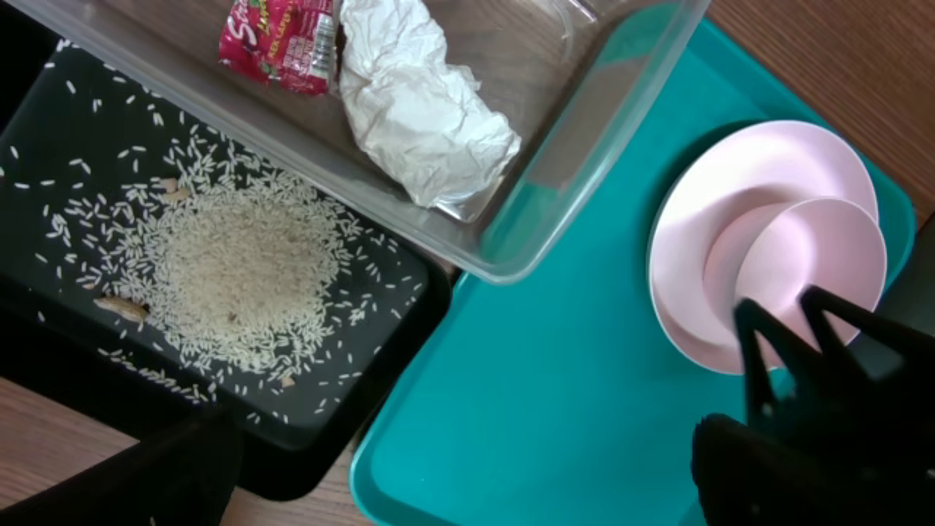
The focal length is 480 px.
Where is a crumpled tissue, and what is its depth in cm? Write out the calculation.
Position in the image: (417, 103)
Opposite edges: (359, 144), (467, 67)
Apparent size = √((467 - 359)² + (144 - 67)²) = 133 px
Physical size ≈ 7.3 cm
Depth = focal length · physical size / apparent size = 480 · 7.3 / 133 = 26.3 cm
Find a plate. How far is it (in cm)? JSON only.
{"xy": [687, 294], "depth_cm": 35.1}
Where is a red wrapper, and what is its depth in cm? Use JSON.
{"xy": [279, 37], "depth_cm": 25.8}
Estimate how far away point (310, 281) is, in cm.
30.7
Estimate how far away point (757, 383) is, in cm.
26.4
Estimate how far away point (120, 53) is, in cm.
18.5
